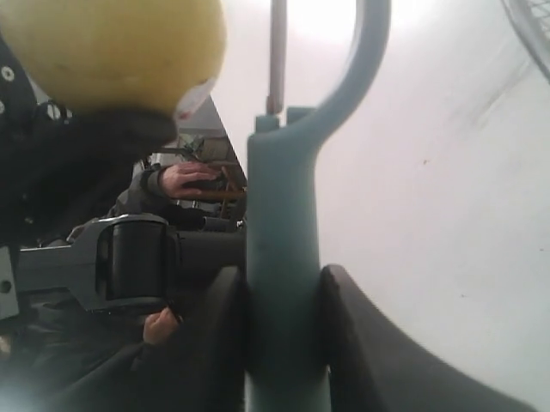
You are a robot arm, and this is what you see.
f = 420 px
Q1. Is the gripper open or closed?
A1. Closed on an object

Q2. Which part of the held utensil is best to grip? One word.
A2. Handle

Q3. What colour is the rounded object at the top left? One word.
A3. Yellow

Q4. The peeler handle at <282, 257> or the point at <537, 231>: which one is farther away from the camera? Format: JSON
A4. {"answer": "point at <537, 231>"}

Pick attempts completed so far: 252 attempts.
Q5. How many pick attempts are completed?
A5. 252 attempts

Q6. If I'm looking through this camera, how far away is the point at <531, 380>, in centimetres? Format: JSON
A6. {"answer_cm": 19.5}

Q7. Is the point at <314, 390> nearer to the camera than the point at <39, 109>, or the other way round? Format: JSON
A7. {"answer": "point at <314, 390>"}

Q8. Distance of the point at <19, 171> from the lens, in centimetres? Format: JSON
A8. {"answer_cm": 14.6}

